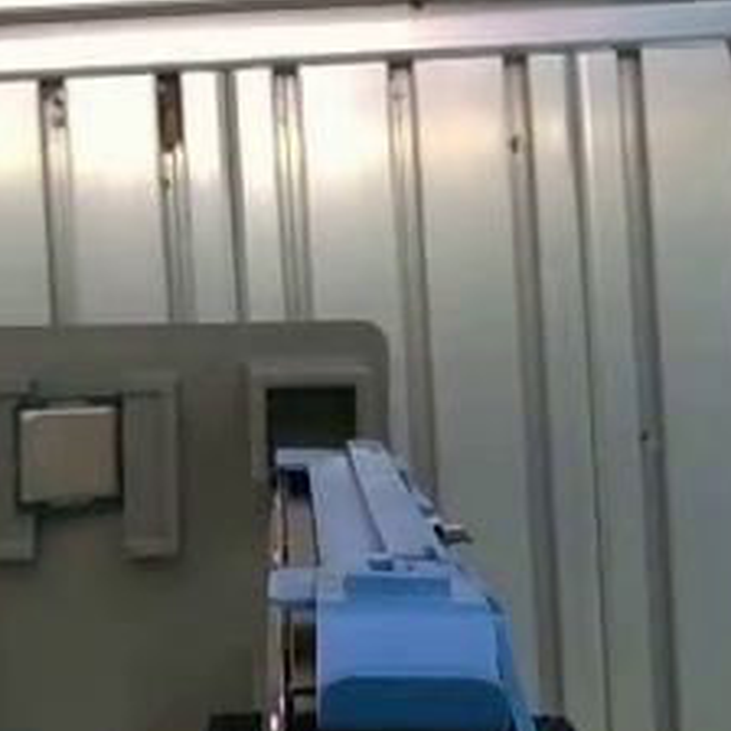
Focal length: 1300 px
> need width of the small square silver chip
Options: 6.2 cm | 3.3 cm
3.3 cm
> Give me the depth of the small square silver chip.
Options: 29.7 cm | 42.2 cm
42.2 cm
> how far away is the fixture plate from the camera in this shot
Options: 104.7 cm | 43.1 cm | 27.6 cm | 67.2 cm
43.1 cm
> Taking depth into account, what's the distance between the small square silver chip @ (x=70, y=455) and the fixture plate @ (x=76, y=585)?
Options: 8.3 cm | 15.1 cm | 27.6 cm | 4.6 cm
4.6 cm
